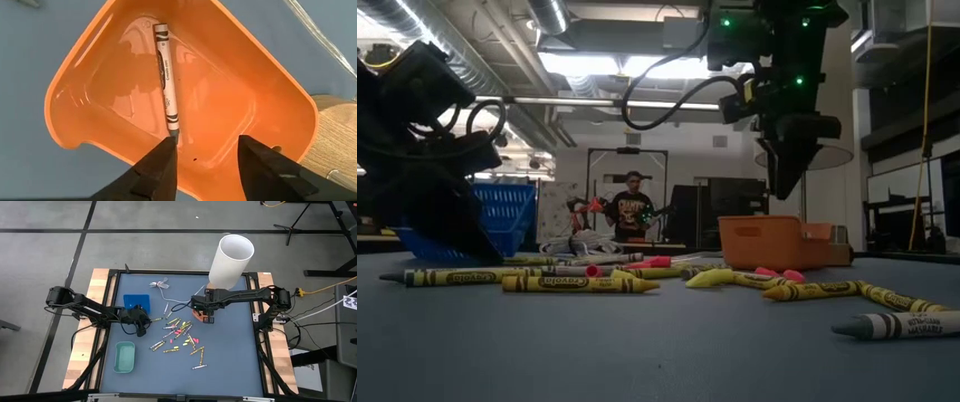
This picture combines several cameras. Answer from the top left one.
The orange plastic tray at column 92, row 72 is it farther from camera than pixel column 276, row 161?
Yes.
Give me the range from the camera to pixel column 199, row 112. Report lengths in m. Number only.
0.198
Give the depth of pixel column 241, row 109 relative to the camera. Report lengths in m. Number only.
0.209
